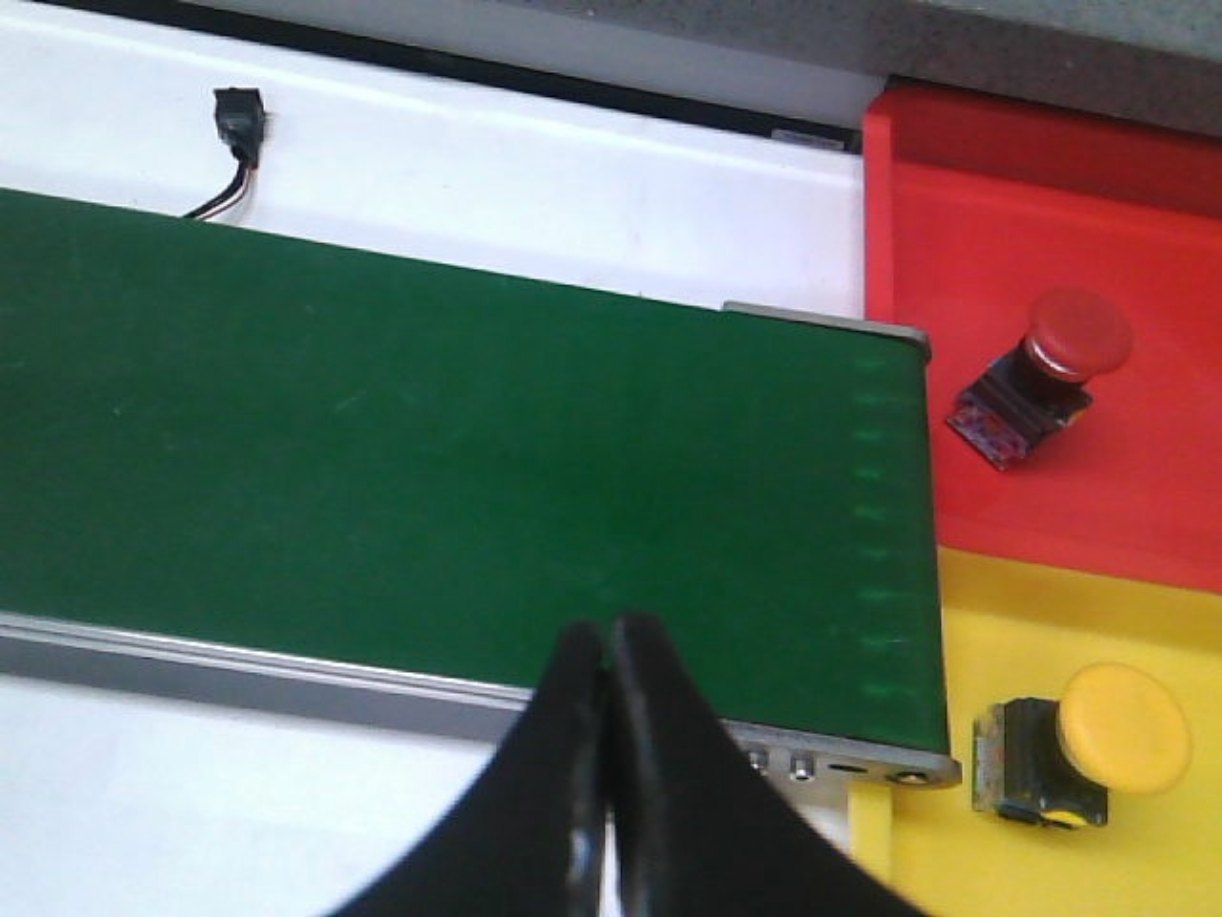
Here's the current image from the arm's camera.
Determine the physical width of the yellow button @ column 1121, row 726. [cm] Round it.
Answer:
4 centimeters
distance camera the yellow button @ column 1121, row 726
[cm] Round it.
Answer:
27 centimeters
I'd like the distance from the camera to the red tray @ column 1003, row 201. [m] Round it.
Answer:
0.49 meters
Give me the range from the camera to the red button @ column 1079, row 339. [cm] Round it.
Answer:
35 centimeters
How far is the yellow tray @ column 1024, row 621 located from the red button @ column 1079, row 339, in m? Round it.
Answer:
0.11 meters
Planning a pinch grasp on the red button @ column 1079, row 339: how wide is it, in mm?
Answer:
36 millimeters
